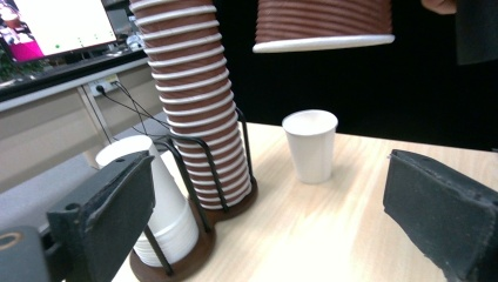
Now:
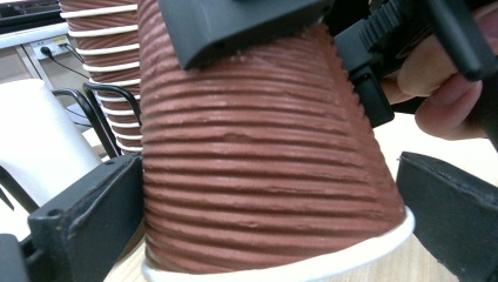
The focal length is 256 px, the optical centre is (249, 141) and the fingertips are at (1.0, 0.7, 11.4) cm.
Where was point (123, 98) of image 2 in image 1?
[198, 145]
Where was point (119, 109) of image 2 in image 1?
[193, 153]
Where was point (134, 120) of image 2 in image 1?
[204, 160]
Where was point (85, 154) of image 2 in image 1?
[170, 197]
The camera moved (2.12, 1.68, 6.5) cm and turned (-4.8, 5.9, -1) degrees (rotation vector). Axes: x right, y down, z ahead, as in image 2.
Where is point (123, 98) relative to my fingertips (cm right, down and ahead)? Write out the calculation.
Same point in image 1: (198, 145)
Lens distortion: small
Without the rotation = (198, 145) rotated by (4.8, -5.9, 1) degrees = (170, 122)
Disparity in x = 170 − 123 = 47 px
Pixels from centre = 170 − 249 = -79 px
Depth = (focal length × move right − pixels from centre × move ahead) ÷ disparity = (256 × 2.12 − (-79) × 6.5) ÷ 47 = (542.72 − (-513.5)) ÷ 47 = 1056.22 ÷ 47 = 22.5 cm
Right of the camera = (x − centre x) × depth ÷ focal length = (123 − 249) × 22.5 ÷ 256 = -11.1 cm
Down from the camera = (y − centre y) × depth ÷ focal length = (98 − 141) × 22.5 ÷ 256 = -3.8 cm
From the fingertips = (right, down, depth) − fingertips = (-11.1, -3.8, 22.5) − (1.0, 0.7, 11.4) = (-12.1, -4.5, 11.1) cm
Would the fingertips close on that exact spot? no
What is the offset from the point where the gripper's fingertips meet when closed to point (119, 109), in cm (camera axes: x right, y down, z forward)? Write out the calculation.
Same point in image 1: (193, 153)
Lens distortion: small
Without the rotation = (193, 153) rotated by (4.8, -5.9, 1) degrees = (165, 130)
Disparity in x = 165 − 119 = 46 px
Pixels from centre = 165 − 249 = -84 px
Depth = (focal length × move right − pixels from centre × move ahead) ÷ disparity = (256 × 2.12 − (-84) × 6.5) ÷ 46 = (542.72 − (-546)) ÷ 46 = 1088.72 ÷ 46 = 23.7 cm
Right of the camera = (x − centre x) × depth ÷ focal length = (119 − 249) × 23.7 ÷ 256 = -12.0 cm
Down from the camera = (y − centre y) × depth ÷ focal length = (109 − 141) × 23.7 ÷ 256 = -3.0 cm
From the fingertips = (right, down, depth) − fingertips = (-12.0, -3.0, 23.7) − (1.0, 0.7, 11.4) = (-13.0, -3.7, 12.3) cm
Would the fingertips close on that exact spot? no
